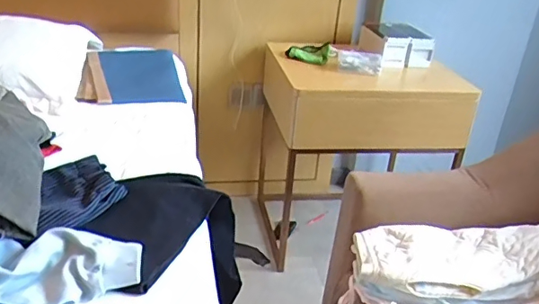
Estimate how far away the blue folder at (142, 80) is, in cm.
146.4
